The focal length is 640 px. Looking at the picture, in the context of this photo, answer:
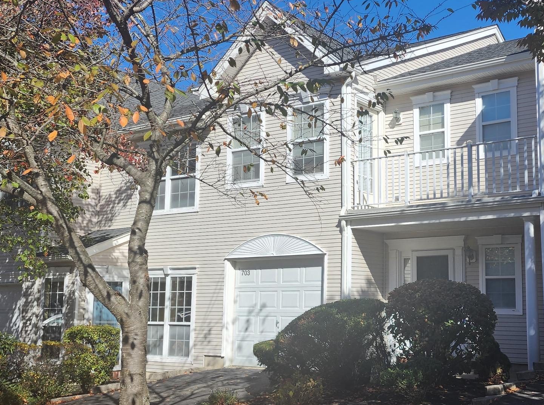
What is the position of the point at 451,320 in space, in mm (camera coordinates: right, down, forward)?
(2722, 1786, 9576)

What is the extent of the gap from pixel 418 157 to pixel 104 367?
8236mm

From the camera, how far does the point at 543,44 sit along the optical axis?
871cm

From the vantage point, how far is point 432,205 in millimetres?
12545

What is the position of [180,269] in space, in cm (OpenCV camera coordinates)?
(-227, 167, 1581)

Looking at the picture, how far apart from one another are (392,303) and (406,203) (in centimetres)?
313

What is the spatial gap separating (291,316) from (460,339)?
198 inches

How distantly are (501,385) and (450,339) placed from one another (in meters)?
0.97

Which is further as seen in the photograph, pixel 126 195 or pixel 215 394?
pixel 126 195

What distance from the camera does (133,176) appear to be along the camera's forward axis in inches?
307

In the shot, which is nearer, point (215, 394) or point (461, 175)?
point (215, 394)

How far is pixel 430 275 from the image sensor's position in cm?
1400

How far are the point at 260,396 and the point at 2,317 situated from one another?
10420mm

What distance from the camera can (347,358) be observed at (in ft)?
33.8

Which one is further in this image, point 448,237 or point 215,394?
point 448,237

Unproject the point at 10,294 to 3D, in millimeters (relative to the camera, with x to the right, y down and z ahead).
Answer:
(-7394, 2605, 17886)

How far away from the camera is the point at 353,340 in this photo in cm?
1022

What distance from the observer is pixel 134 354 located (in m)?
7.03

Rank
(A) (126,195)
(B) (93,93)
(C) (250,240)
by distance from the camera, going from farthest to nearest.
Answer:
(A) (126,195) → (C) (250,240) → (B) (93,93)

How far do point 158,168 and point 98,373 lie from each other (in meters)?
7.32

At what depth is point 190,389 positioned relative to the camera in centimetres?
1202

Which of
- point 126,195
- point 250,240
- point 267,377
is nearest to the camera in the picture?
point 267,377

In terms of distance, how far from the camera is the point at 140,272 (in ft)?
24.1
